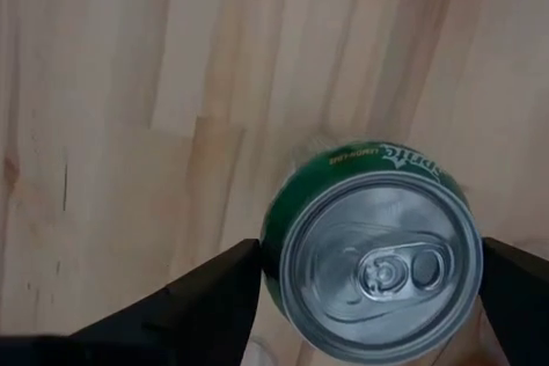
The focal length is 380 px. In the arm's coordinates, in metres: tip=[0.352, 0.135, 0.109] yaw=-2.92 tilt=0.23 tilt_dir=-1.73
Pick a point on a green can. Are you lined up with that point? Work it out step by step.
Green can: at (379, 263)
Where the gripper would land: (364, 256)
Offset right in the image ≈ 0.002 m
Offset up in the image ≈ 0.002 m
Image right, in the arm's axes = (cos(yaw), sin(yaw)) = (cos(-2.92), sin(-2.92)) = (-0.976, -0.220)
Image up, in the arm's axes = (-sin(yaw), cos(yaw)) = (0.220, -0.976)
Move = offset right × image right + offset up × image up = 0.002 × (-0.976, -0.220) + 0.002 × (0.220, -0.976) = (-0.002, -0.002) m
Target = tip + move = (0.352, 0.135) + (-0.002, -0.002) = (0.350, 0.133) m
Length of the move = √((-0.002)² + (-0.002)²) = 0.003 m
Lined up (within 0.02 m)? 0.003 < 0.02, so yes
